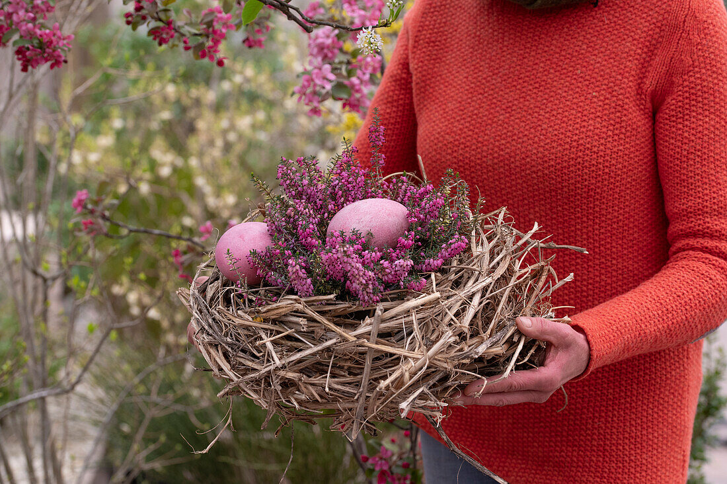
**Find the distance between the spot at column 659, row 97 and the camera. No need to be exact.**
~1.11 meters.

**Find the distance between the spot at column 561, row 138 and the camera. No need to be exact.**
~1.14 meters.

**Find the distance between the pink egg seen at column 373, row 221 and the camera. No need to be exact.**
~1.01 meters.

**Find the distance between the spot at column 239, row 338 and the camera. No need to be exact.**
~0.98 meters.

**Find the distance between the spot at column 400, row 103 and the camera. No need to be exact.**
~1.33 meters.

